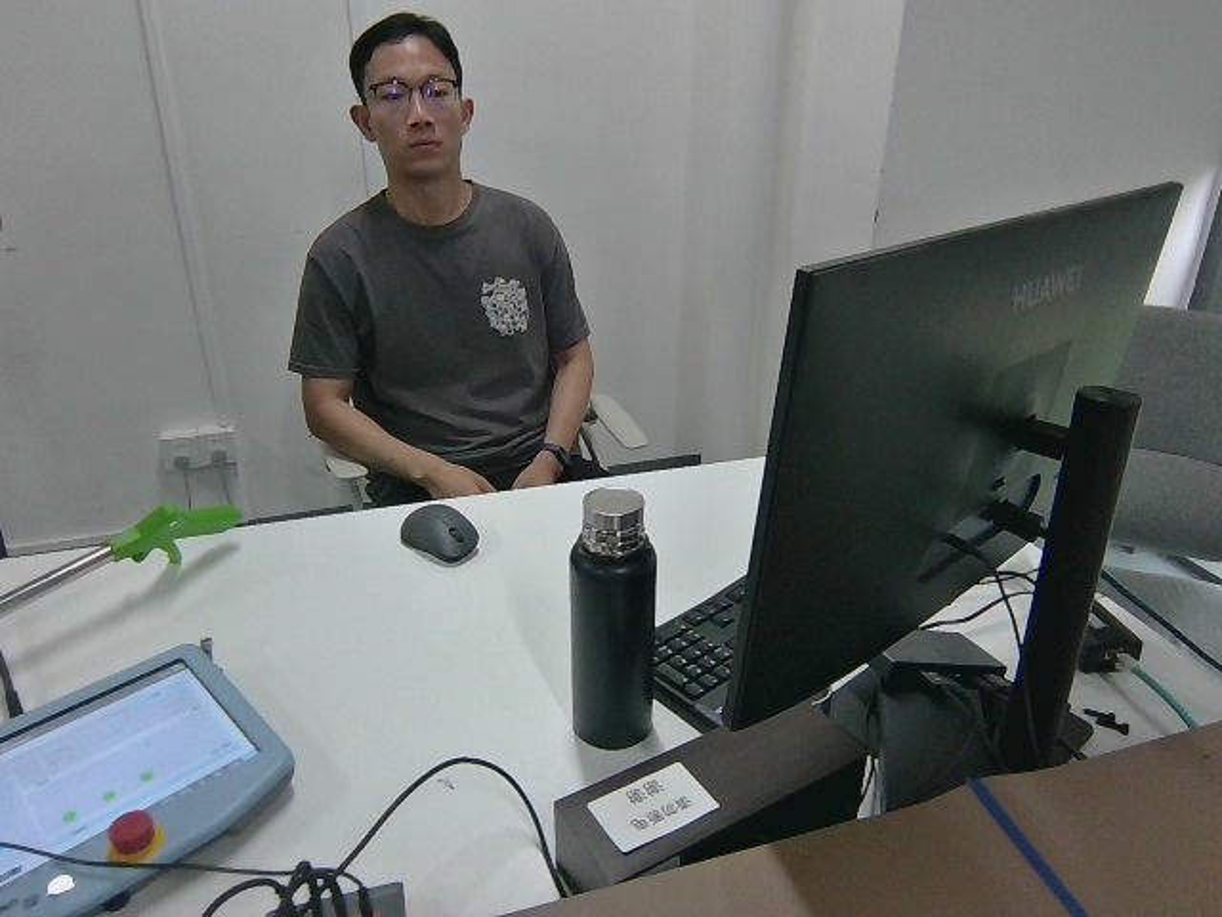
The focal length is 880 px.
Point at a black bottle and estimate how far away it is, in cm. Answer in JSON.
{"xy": [613, 564], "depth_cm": 67.9}
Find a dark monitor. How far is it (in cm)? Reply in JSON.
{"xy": [940, 344], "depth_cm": 53.7}
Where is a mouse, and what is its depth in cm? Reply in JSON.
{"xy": [434, 530], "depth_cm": 103.2}
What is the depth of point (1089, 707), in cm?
80.3
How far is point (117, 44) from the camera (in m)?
1.83
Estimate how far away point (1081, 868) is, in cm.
52.9
